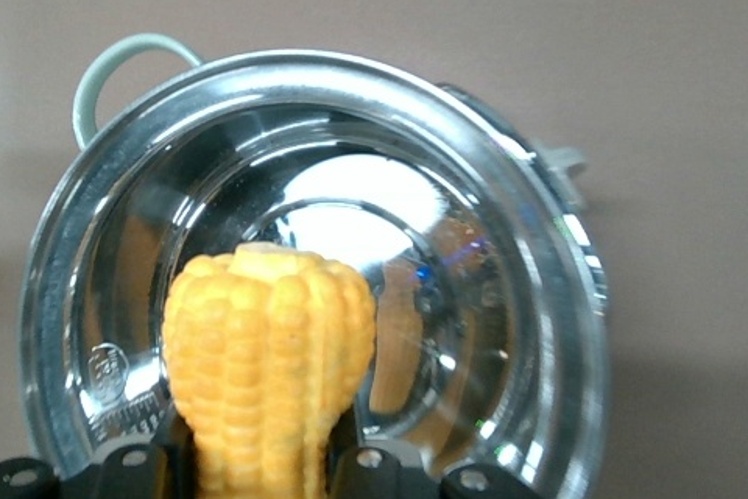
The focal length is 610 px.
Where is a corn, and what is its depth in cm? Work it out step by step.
Pixel: (267, 328)
Endpoints: (176, 404), (349, 404)
Size in pixels = 349 − 176 = 173 px
Real size ≈ 3.8 cm
Depth = focal length × real size ÷ size in pixels = 610 × 3.8 ÷ 173 = 13.4 cm
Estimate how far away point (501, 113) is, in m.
0.34
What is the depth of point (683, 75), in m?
0.32
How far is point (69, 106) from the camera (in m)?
0.42
